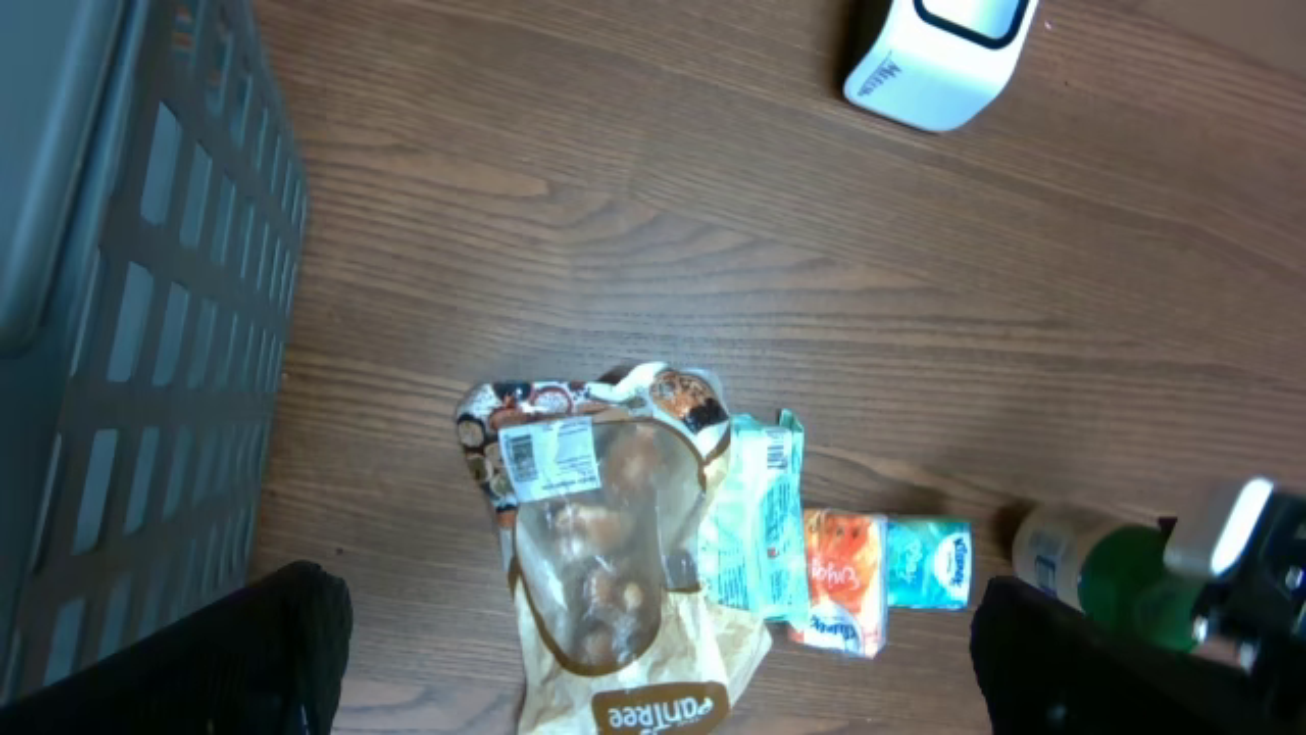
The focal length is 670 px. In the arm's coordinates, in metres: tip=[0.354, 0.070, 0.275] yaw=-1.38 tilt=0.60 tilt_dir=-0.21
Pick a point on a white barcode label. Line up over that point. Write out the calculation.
White barcode label: pixel (551, 462)
Spot straight below the gripper: (523, 478)
Gap right in the picture: about 0.013 m
Gap up in the picture: about 0.009 m
Picture right, in the arm's axes = (cos(yaw), sin(yaw)) = (cos(-1.38), sin(-1.38)) = (0.190, -0.982)
Picture up, in the arm's axes = (-sin(yaw), cos(yaw)) = (0.982, 0.190)
Move = gap right * picture right + gap up * picture up = 0.013 * (0.190, -0.982) + 0.009 * (0.982, 0.190) = (0.011, -0.011) m
New position = tip + move = (0.354, 0.070) + (0.011, -0.011) = (0.365, 0.059) m
Length of the move = sqrt(0.011^2 + (-0.011)^2) = 0.016 m
Lined up already (within 0.02 m)? 0.016 < 0.02, so yes
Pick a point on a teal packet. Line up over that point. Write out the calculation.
Teal packet: pixel (927, 570)
Spot straight below the gripper: (523, 478)
Gap right in the picture: about 0.241 m
Gap up in the picture: about -0.059 m
Picture right, in the arm's axes = (cos(yaw), sin(yaw)) = (cos(-1.38), sin(-1.38)) = (0.190, -0.982)
Picture up, in the arm's axes = (-sin(yaw), cos(yaw)) = (0.982, 0.190)
Move = gap right * picture right + gap up * picture up = 0.241 * (0.190, -0.982) + (-0.059) * (0.982, 0.190) = (-0.012, -0.248) m
New position = tip + move = (0.354, 0.070) + (-0.012, -0.248) = (0.342, -0.178) m
Length of the move = sqrt((-0.012)^2 + (-0.248)^2) = 0.248 m
Lined up already (within 0.02 m)? 0.248 >= 0.02, so no
